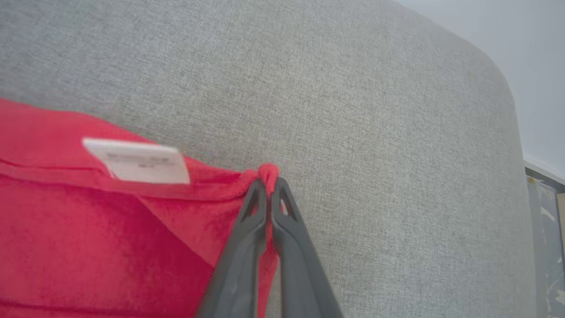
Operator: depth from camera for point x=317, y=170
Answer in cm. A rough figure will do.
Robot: about 16 cm
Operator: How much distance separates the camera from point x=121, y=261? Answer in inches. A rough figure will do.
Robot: about 4 in
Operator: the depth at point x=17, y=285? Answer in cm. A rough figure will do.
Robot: about 9 cm
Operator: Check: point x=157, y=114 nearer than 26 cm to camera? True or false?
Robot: true
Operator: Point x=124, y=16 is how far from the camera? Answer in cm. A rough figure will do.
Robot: about 15 cm
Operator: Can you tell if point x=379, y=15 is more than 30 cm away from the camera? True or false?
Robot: false
